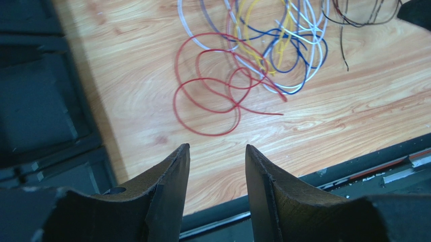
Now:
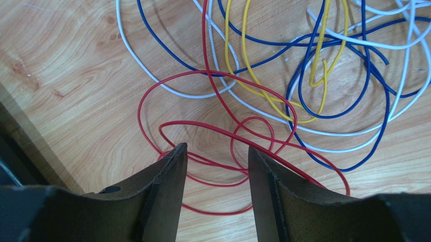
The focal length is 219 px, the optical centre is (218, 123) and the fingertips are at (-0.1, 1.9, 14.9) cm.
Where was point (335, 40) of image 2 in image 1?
[286, 35]
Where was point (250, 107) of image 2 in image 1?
[242, 61]
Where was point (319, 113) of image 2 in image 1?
[278, 68]
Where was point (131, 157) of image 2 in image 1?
[157, 85]
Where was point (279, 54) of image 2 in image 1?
[262, 35]
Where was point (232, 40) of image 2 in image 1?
[239, 25]
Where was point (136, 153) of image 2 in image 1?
[162, 82]
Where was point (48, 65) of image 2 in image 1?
[119, 10]
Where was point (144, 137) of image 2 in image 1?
[172, 72]
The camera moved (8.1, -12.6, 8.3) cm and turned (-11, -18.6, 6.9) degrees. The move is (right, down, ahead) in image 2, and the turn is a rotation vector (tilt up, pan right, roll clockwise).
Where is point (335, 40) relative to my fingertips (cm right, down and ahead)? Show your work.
Same point in image 1: (286, 35)
Lens distortion: small
Without the rotation = (286, 35) rotated by (11, 18.6, -6.9) degrees = (373, -57)
Shift in y = -57 − 40 = -97 px
Pixels from centre = -57 − 123 = -180 px
Depth = (focal length × move down − pixels from centre × move ahead) ÷ shift = (219 × (-12.6) − (-180) × 8.3) ÷ (-97) = (-2759.4 − (-1494)) ÷ (-97) = -1265.4 ÷ (-97) = 13.0 cm
Right of the camera = (x − centre x) × depth ÷ focal length = (335 − 218) × 13.0 ÷ 219 = 6.9 cm
Down from the camera = (y − centre y) × depth ÷ focal length = (40 − 123) × 13.0 ÷ 219 = -4.9 cm
Offset = (right, down, depth) − fingertips = (6.9, -4.9, 13.0) − (-0.1, 1.9, 14.9) = (7.0, -6.8, -1.9) cm
Would the fingertips close on that exact spot? no
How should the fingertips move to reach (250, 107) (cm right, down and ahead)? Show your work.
Same point in image 1: (242, 61)
Lens distortion: small
Without the rotation = (242, 61) rotated by (11, 18.6, -6.9) degrees = (313, -4)
Shift in y = -4 − 107 = -111 px
Pixels from centre = -4 − 123 = -127 px
Depth = (focal length × move down − pixels from centre × move ahead) ÷ shift = (219 × (-12.6) − (-127) × 8.3) ÷ (-111) = (-2759.4 − (-1054.1)) ÷ (-111) = -1705.3 ÷ (-111) = 15.4 cm
Right of the camera = (x − centre x) × depth ÷ focal length = (250 − 218) × 15.4 ÷ 219 = 2.3 cm
Down from the camera = (y − centre y) × depth ÷ focal length = (107 − 123) × 15.4 ÷ 219 = -1.1 cm
Offset = (right, down, depth) − fingertips = (2.3, -1.1, 15.4) − (-0.1, 1.9, 14.9) = (2.4, -3.0, 0.5) cm
Would the fingertips close on that exact spot? no
